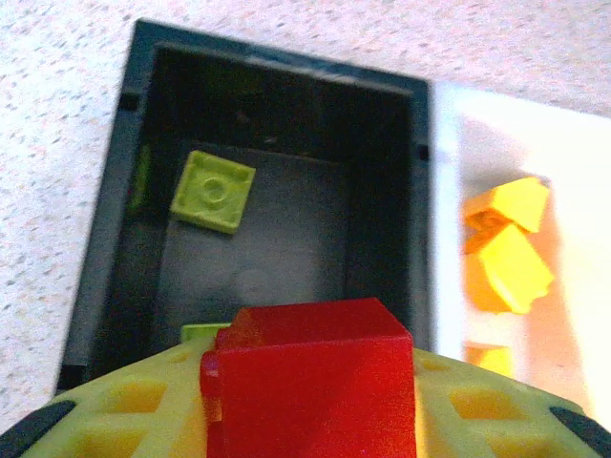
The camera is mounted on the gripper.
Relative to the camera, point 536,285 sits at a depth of 19.9 cm.
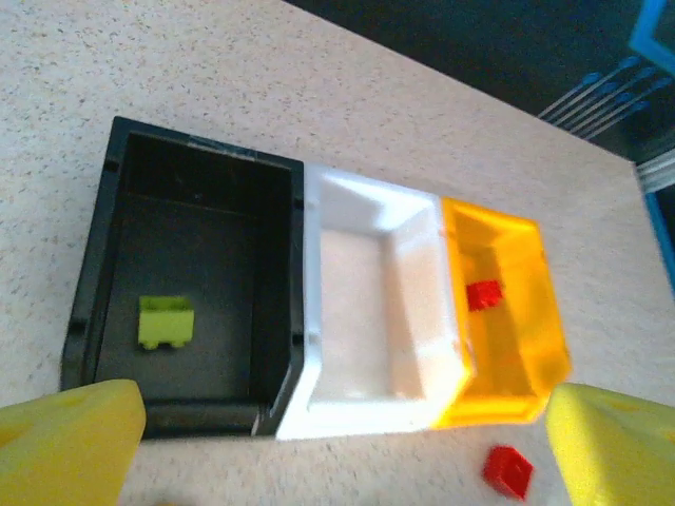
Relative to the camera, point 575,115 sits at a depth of 61.8 cm.
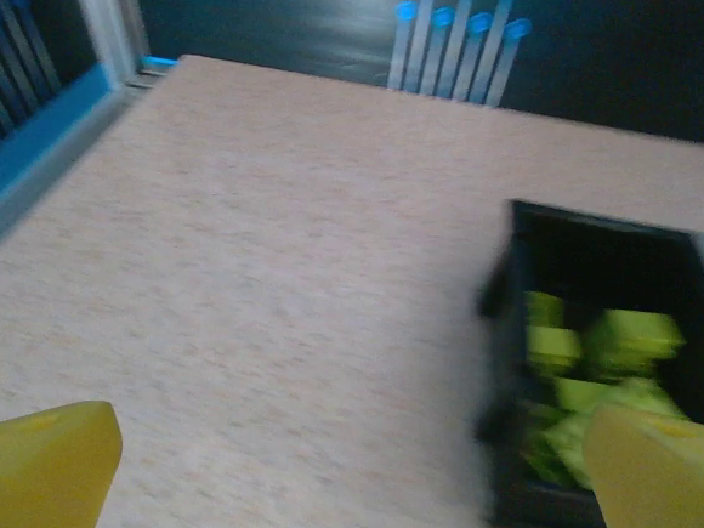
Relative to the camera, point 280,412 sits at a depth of 27.8 cm.
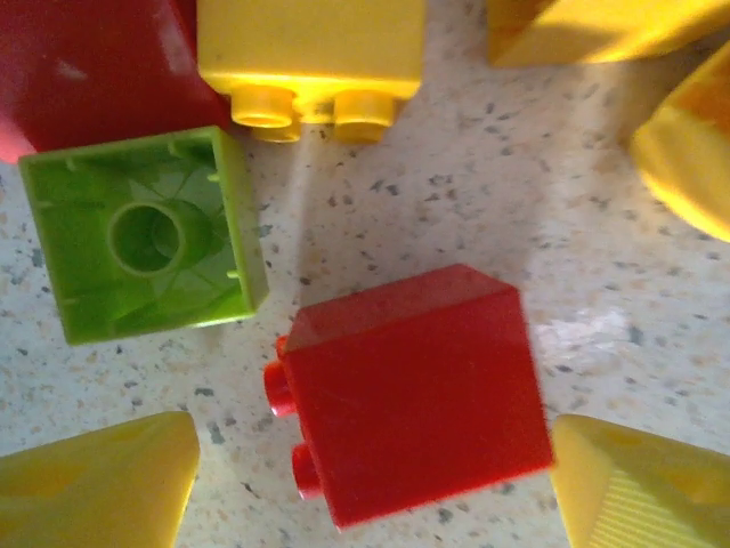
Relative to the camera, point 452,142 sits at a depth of 9.5 cm.
